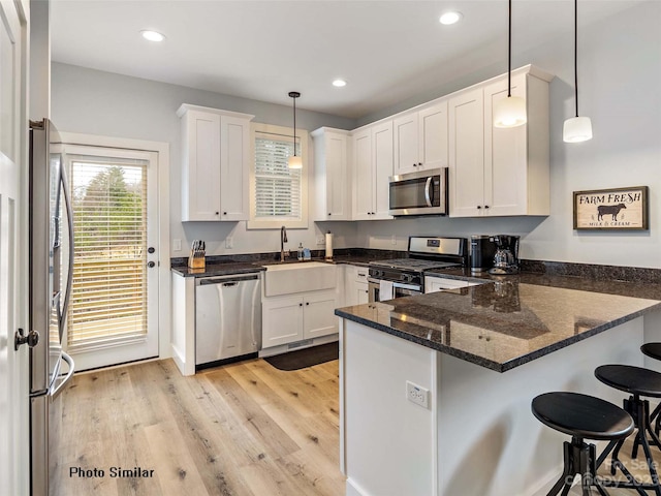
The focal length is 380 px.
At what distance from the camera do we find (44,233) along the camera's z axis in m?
1.37

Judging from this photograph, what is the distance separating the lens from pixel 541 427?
176 cm

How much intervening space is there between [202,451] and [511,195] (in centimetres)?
278

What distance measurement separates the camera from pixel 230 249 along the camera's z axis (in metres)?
4.16

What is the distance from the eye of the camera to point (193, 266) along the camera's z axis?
3.67 meters

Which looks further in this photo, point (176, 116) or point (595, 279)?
point (176, 116)

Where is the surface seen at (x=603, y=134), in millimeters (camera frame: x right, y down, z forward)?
(1941, -803, 2689)

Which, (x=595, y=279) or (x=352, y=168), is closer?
(x=595, y=279)

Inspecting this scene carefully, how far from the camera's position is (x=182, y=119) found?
3.76m

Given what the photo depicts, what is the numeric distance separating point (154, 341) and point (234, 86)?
105 inches

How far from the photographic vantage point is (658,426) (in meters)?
2.28

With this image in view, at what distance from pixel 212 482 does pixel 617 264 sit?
9.62 ft

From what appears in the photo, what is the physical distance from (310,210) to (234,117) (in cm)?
142

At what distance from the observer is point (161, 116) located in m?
3.71

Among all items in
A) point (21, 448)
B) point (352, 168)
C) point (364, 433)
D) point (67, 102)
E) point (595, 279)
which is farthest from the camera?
point (352, 168)

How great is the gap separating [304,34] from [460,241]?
226 cm

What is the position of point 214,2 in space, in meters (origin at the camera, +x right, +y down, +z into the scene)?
(-0.75, -1.58, 2.44)

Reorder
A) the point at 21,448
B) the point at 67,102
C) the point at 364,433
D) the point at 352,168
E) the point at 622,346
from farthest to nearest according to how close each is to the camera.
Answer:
the point at 352,168 > the point at 67,102 > the point at 622,346 > the point at 364,433 > the point at 21,448

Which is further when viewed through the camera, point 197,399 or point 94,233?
point 94,233

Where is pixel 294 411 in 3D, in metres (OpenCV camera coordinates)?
(-0.25, 1.15, 2.65)

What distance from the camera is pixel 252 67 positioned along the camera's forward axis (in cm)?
340

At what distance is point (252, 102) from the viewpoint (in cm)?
425

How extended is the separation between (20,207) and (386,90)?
357cm
